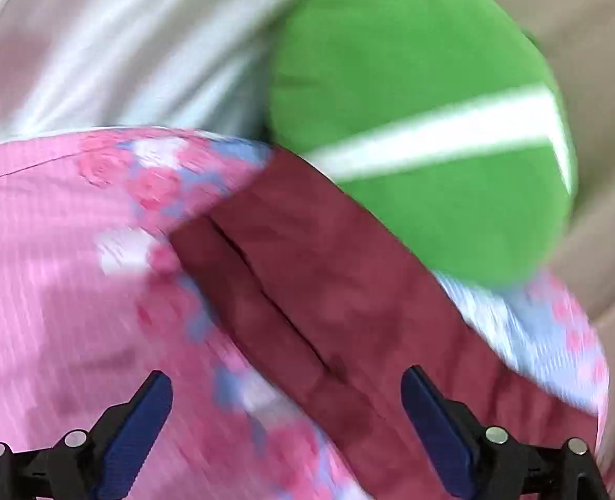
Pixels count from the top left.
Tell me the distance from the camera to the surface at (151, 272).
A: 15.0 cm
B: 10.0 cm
A
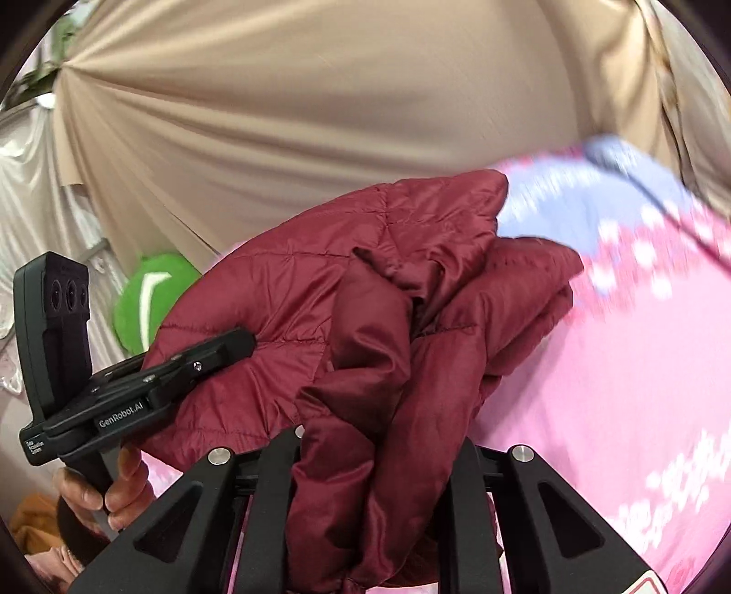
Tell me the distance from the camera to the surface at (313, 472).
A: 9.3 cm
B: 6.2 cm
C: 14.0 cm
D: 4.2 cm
B
